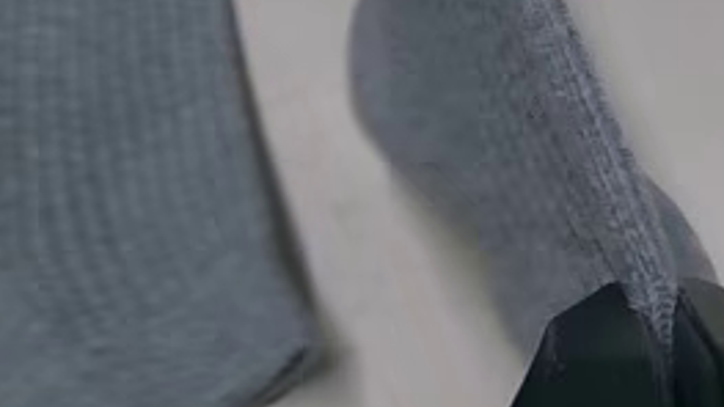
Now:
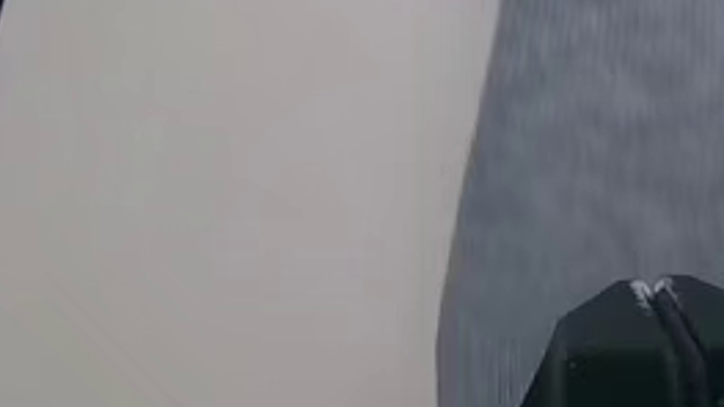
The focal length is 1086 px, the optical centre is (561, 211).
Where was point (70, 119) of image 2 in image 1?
out of view
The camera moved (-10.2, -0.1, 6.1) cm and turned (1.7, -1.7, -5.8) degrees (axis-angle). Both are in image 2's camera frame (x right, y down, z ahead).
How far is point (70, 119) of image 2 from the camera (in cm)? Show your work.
In image 1: out of view, so can't triangulate
Depth by eye ≈ 12.7 cm
